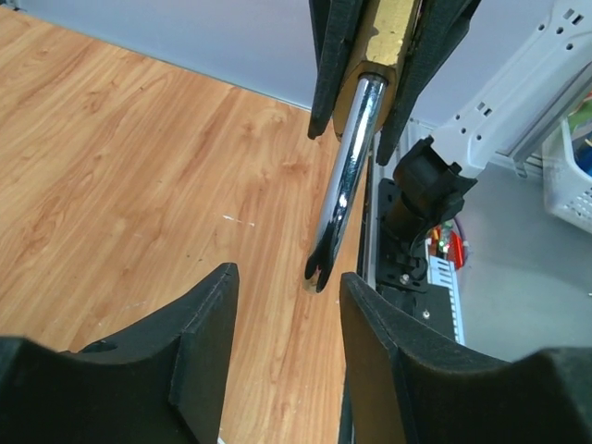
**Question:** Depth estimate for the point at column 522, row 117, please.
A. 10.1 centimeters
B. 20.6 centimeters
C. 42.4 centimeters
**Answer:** C

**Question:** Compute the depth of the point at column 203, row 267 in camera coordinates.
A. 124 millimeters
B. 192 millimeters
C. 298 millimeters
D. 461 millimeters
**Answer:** D

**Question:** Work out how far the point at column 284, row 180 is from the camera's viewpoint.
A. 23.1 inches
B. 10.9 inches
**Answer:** A

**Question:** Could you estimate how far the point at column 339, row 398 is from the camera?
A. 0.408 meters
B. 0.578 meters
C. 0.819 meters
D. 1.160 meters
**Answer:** A

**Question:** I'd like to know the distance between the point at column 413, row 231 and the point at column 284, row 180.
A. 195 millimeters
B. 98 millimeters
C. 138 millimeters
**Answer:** A

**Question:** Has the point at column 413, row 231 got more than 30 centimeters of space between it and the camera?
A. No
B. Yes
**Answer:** B

